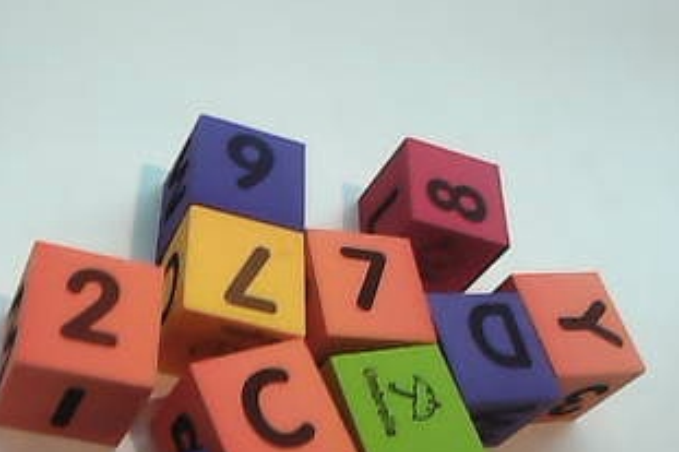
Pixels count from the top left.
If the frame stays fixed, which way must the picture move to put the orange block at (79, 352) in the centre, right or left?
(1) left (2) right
(2) right
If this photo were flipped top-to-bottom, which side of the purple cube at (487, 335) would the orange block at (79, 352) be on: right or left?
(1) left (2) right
(1) left
